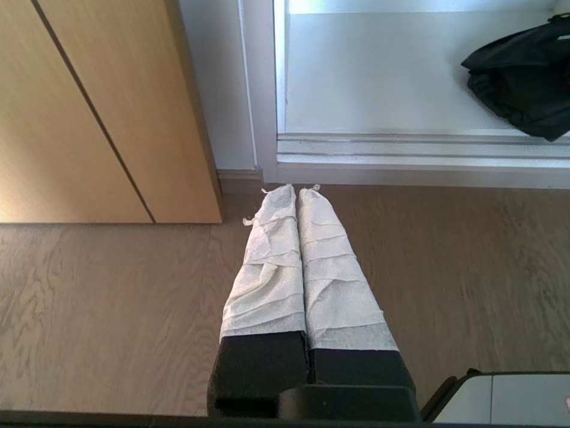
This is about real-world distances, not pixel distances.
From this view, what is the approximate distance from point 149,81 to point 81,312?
19.92 inches

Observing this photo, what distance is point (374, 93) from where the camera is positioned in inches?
39.43

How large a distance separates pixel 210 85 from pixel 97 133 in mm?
210

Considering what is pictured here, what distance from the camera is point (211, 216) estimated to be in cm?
84.4

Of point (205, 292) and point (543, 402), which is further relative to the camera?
point (205, 292)

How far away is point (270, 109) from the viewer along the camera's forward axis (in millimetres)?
752

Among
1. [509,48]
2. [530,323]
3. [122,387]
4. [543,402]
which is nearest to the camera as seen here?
[543,402]

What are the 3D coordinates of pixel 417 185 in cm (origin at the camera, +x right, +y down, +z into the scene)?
(31.0, -6.6, 94.3)

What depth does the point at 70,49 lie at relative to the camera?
1.594ft

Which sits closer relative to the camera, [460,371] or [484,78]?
[460,371]

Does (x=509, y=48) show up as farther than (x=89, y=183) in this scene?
Yes

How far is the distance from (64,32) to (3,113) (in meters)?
0.206

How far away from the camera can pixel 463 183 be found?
935mm

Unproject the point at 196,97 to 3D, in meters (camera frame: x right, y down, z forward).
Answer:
(-0.138, -0.181, 0.598)

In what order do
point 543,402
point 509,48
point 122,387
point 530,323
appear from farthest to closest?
point 509,48, point 530,323, point 122,387, point 543,402

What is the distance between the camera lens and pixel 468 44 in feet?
3.600

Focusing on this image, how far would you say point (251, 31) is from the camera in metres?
0.615

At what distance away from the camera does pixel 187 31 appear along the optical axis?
0.595 m

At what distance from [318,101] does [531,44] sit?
18.57 inches

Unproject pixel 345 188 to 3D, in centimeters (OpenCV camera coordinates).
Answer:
(14.1, -6.0, 93.7)

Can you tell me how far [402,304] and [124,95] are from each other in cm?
62.7

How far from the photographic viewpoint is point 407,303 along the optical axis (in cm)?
78.7

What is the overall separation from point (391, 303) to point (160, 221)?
51.9 cm
